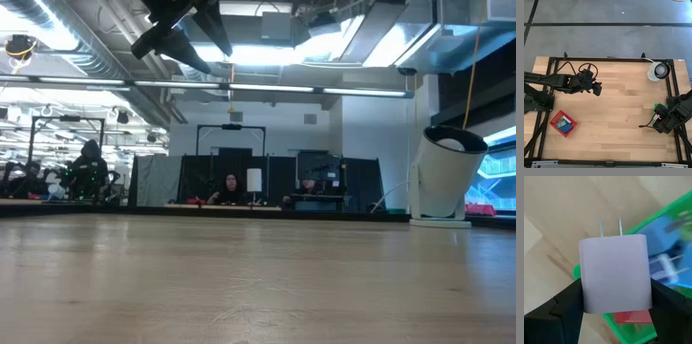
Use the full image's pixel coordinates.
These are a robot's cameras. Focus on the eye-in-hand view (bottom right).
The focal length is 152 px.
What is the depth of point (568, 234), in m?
0.205
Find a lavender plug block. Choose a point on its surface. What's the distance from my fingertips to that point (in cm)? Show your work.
Where the fingertips would meet: at (617, 285), depth ≈ 10.9 cm
Lavender plug block: at (614, 271), depth ≈ 8.7 cm
Forward = object depth - fingertip depth = 8.7 - 10.9 = -2.2 cm
Right of the fingertips ≈ -0.4 cm
Down from the fingertips ≈ -1.2 cm
Straight-line distance = sqrt(forward^2 + right^2 + down^2) = sqrt((-2.2)^2 + (-0.4)^2 + (-1.2)^2) = 2.5 cm
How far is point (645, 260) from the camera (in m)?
0.089
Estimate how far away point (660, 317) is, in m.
0.082
